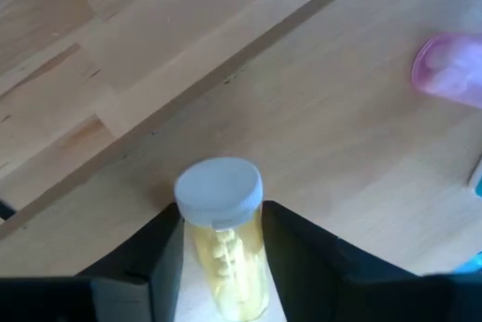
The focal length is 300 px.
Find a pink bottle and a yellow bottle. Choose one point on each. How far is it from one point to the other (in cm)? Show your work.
Pink bottle: pixel (452, 65), depth: about 10.1 cm
Yellow bottle: pixel (221, 230), depth: about 9.4 cm
Difference across the image: about 9.5 cm
Depth difference = 10.1 - 9.4 = 0.7 cm
Distance = sqrt(difference across the image^2 + depth difference^2) = sqrt(9.5^2 + 0.7^2) = 9.5 cm
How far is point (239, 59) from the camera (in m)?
0.096
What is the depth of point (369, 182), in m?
0.132
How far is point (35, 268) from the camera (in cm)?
10.4
